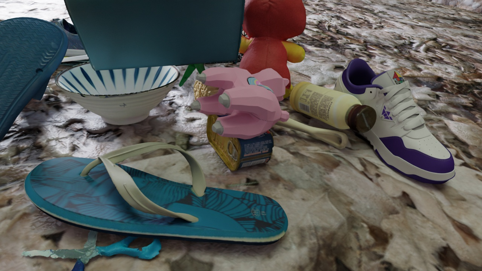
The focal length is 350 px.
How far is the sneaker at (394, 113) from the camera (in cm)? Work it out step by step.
Edges: (354, 58), (429, 183)
True span across the line of sight ~ 22.7 cm
Span in the image = sqrt((429 - 354)**2 + (183 - 58)**2) = 146 px
Depth = focal length * true span / span in the image = 350 * 22.7 / 146 = 54.4 cm
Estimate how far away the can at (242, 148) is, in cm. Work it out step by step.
Edges: (208, 140), (273, 140)
True span across the line of sight ~ 9.3 cm
Span in the image = 273 - 208 = 65 px
Depth = focal length * true span / span in the image = 350 * 9.3 / 65 = 50.1 cm
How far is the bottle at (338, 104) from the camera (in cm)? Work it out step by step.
Edges: (290, 93), (375, 122)
True span across the line of sight ~ 14.7 cm
Span in the image = sqrt((375 - 290)**2 + (122 - 93)**2) = 90 px
Depth = focal length * true span / span in the image = 350 * 14.7 / 90 = 57.2 cm
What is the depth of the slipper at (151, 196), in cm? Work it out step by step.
Edges: (24, 185), (279, 203)
True span across the line of sight ~ 27.5 cm
Span in the image = sqrt((279 - 24)**2 + (203 - 185)**2) = 256 px
Depth = focal length * true span / span in the image = 350 * 27.5 / 256 = 37.6 cm
